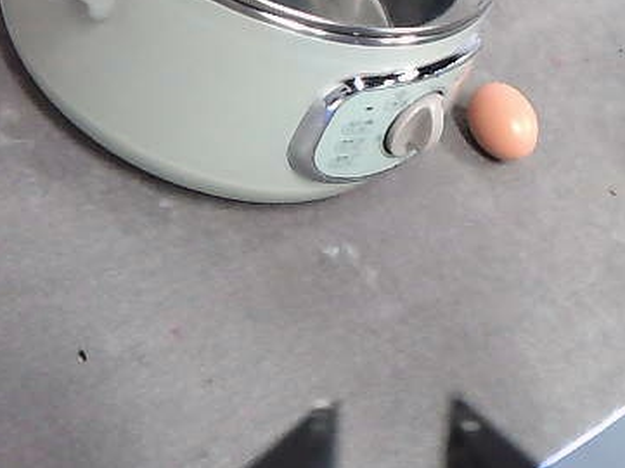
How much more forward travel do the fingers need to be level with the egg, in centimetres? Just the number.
41.6

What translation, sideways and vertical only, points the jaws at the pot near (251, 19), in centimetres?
left: 5.7, then up: 5.4

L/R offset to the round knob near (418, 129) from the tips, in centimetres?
right: 1.2

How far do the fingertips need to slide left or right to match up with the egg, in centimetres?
right: 7.3

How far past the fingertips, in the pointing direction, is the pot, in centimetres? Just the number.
21.7

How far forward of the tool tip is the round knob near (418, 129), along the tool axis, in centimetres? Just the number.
27.9

